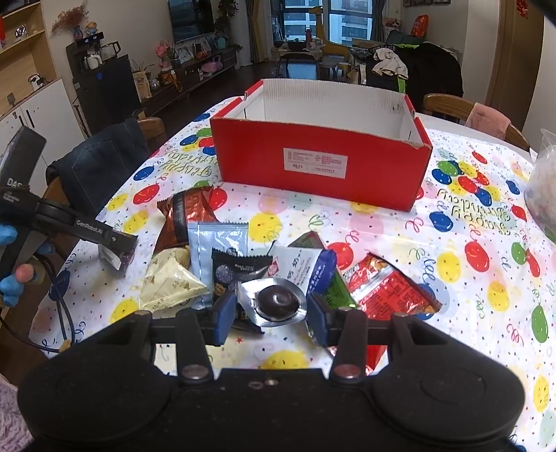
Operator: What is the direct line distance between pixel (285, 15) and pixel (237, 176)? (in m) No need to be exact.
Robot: 5.1 m
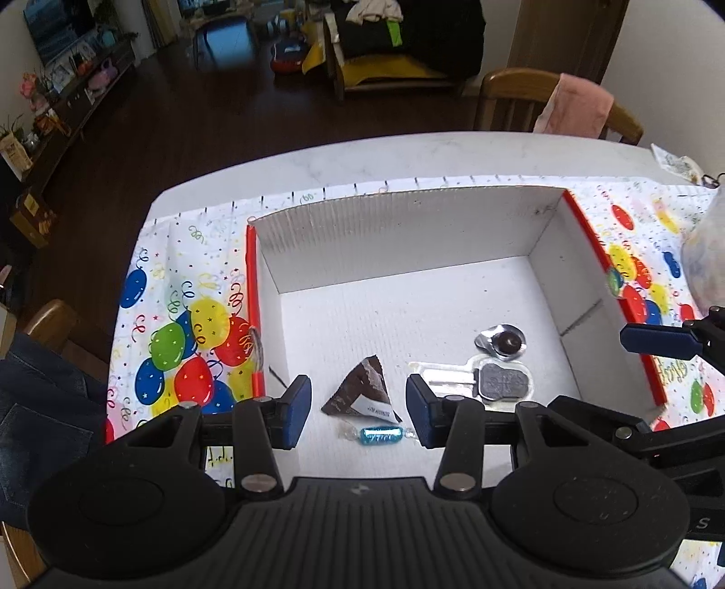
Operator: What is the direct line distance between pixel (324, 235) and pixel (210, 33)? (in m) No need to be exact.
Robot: 4.2 m
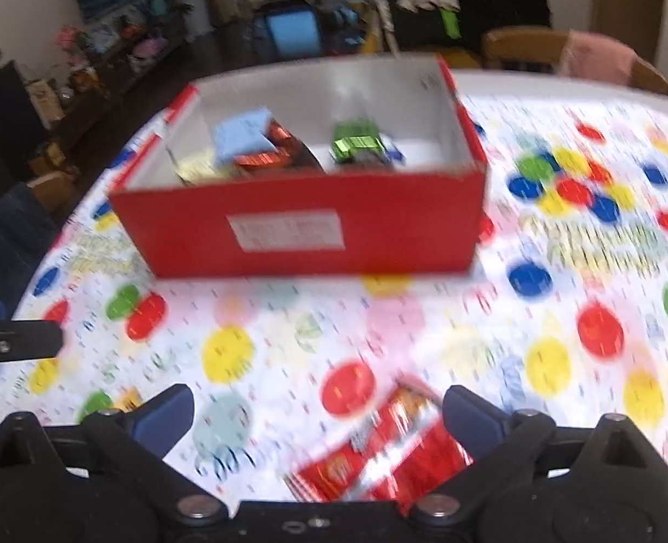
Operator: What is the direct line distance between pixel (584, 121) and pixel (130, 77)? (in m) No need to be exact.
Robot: 3.4 m
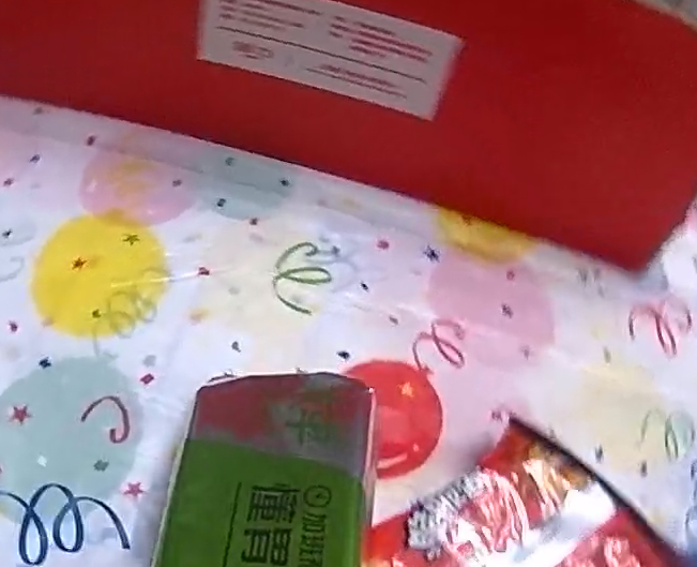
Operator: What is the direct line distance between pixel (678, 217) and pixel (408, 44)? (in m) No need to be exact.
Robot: 0.1 m
